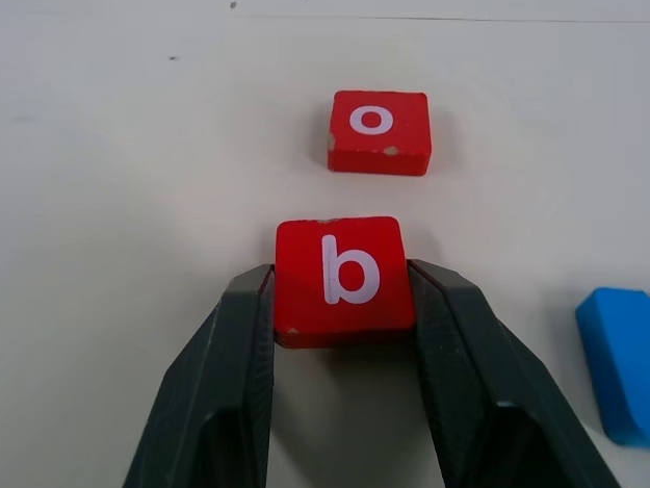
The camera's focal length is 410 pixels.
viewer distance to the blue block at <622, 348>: 3.5 inches.
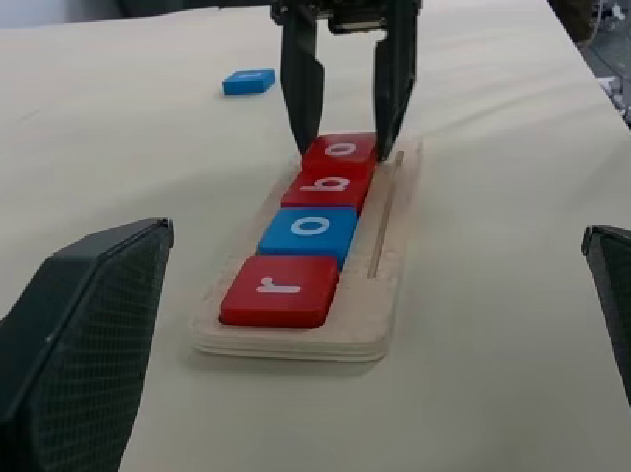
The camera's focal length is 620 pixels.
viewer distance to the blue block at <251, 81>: 17.4 inches.
